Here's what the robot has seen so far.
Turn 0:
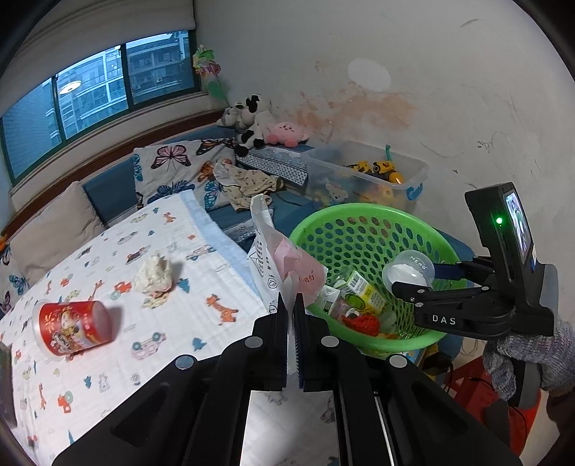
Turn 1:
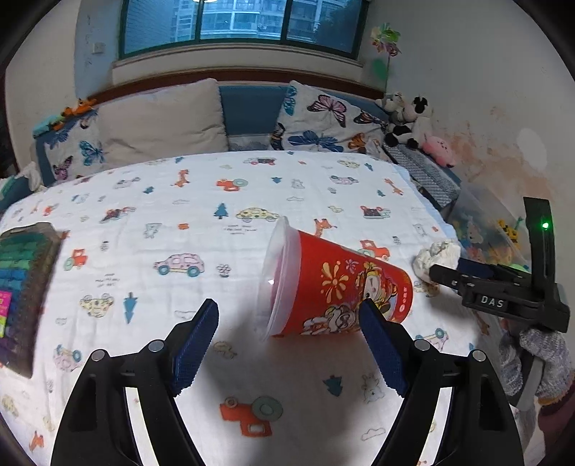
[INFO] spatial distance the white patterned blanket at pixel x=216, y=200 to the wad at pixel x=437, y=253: 28 centimetres
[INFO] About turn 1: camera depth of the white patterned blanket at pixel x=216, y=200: 28 centimetres
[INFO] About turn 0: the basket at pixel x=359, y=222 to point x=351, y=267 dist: 11 centimetres
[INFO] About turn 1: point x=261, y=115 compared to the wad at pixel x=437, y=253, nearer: The wad at pixel x=437, y=253
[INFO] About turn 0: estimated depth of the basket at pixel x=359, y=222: 39 centimetres
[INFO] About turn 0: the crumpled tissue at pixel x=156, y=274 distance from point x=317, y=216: 25 centimetres
